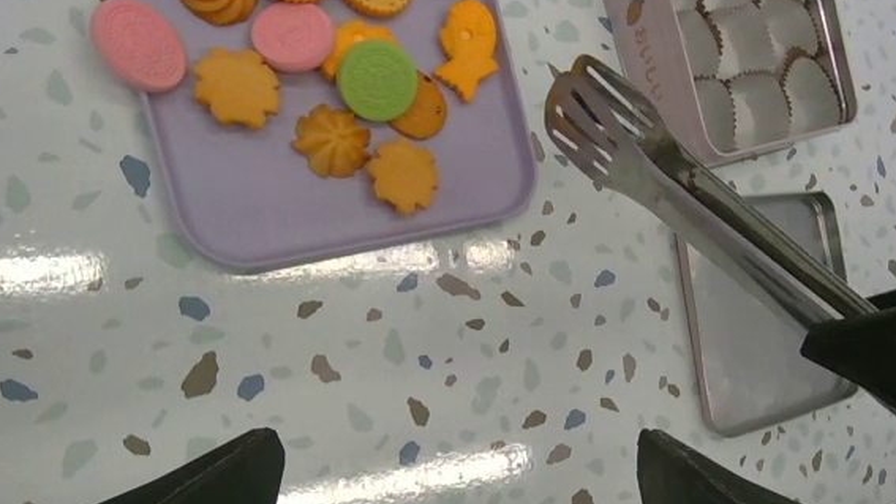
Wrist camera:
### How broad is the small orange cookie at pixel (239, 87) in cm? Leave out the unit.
4.2

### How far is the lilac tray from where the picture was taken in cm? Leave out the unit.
33.7

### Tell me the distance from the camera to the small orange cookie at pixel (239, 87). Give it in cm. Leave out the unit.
32.3

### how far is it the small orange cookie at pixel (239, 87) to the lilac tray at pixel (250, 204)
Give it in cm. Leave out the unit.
6.1

